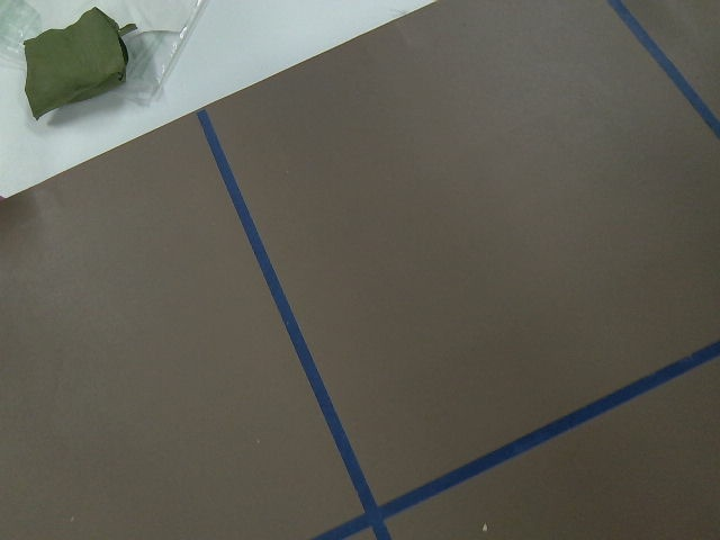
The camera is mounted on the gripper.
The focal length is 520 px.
**Question:** Does a 20 cm opening suffice to grasp the green cloth across its width?
(A) No
(B) Yes
**Answer:** B

**Question:** I'd like the distance from the camera to the green cloth.
(A) 59.7 cm
(B) 9.8 cm
(C) 17.9 cm
(D) 32.7 cm
**Answer:** A

